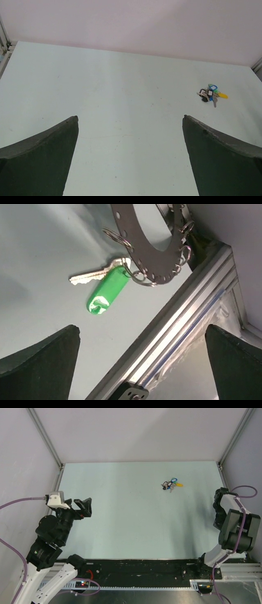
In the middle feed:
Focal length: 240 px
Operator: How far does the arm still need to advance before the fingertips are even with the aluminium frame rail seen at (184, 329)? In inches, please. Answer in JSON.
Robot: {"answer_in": 4.1}
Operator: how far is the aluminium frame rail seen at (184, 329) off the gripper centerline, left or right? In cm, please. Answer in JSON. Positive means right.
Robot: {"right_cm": 5.7}
